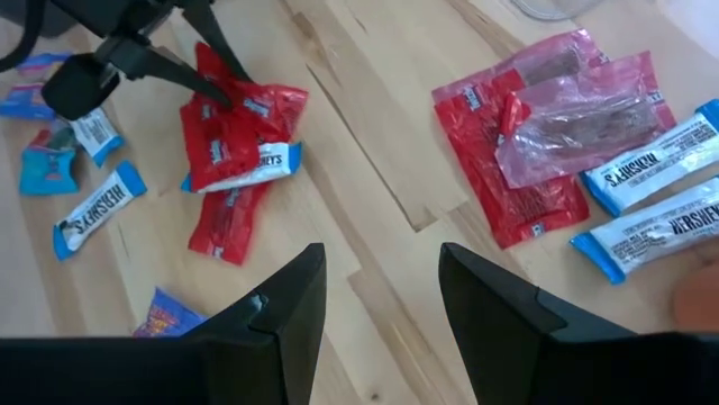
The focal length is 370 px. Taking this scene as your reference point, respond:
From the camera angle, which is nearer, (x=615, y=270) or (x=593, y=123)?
(x=615, y=270)

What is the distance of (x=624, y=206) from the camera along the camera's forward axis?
211 mm

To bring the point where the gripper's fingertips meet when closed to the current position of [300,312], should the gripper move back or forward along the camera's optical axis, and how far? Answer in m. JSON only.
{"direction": "back", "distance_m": 0.040}

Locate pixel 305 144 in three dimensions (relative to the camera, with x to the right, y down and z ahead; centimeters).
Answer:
(-4.2, -4.3, 28.6)

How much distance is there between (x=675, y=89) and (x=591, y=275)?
0.132 metres

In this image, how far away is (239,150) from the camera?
0.276m

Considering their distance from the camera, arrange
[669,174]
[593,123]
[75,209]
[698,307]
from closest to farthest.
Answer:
1. [698,307]
2. [669,174]
3. [593,123]
4. [75,209]

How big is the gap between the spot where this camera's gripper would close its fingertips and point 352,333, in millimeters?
152

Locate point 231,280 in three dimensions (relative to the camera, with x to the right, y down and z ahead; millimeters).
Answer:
(-95, 60, 273)

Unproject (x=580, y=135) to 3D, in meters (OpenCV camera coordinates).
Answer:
(0.140, -0.041, 0.229)

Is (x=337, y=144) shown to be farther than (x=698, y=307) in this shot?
Yes

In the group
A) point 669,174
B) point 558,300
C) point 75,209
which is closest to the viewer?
point 558,300

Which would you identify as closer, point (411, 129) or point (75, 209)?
point (411, 129)

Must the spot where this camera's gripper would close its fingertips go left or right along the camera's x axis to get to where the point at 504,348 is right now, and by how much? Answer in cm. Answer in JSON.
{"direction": "right", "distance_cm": 1.8}

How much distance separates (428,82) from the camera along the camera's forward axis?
27.3cm

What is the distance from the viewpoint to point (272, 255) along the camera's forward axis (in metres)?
0.270

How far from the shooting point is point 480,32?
0.273 meters

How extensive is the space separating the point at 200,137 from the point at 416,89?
172mm

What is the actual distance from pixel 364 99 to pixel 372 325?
16.6 centimetres

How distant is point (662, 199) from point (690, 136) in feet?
0.133

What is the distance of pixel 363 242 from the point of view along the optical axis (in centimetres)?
25.6

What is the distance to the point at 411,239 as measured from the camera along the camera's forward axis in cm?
24.9

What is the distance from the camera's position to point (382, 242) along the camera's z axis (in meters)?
0.253

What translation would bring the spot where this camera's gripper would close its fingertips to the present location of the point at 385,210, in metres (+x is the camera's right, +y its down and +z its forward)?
(0.009, -0.011, 0.149)

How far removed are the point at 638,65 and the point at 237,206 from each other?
289mm

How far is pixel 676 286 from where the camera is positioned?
20.6 centimetres

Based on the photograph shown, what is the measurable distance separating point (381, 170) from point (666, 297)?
186 mm
